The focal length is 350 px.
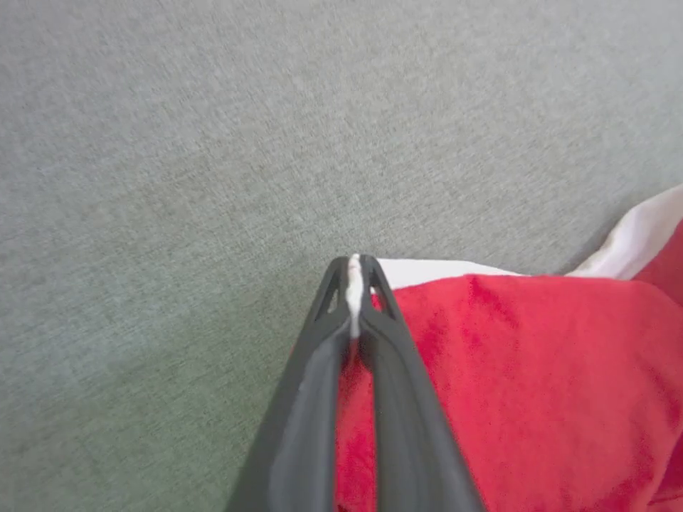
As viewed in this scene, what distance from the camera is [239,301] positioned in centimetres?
12.5

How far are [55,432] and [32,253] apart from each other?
5.7 centimetres

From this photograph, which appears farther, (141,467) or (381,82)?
(381,82)

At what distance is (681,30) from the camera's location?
0.716 ft

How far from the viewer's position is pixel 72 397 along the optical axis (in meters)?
0.108

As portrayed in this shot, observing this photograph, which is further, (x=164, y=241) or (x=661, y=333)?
(x=661, y=333)

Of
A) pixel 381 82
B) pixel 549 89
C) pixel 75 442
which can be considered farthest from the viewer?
pixel 549 89

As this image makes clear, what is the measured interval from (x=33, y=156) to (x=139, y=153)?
0.034 metres

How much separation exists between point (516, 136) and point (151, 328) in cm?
17.5

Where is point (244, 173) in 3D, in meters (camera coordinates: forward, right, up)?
(0.131, -0.037, 0.031)

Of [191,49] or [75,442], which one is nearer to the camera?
[75,442]

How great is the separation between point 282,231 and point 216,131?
0.045 meters

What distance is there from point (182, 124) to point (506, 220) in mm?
141

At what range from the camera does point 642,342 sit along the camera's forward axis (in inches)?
6.22

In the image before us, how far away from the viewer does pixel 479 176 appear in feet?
0.514

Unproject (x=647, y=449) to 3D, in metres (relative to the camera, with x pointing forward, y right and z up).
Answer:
(0.142, 0.127, -0.081)

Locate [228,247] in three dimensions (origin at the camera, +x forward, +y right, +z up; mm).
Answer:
(126, -41, 3)

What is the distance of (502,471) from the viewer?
132mm

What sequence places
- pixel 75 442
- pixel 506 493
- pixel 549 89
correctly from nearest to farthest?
pixel 75 442, pixel 506 493, pixel 549 89

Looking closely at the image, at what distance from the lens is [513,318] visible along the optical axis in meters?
0.145

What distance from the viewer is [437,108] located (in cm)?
15.6

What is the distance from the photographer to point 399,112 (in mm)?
151

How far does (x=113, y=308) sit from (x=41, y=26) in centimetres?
11.0
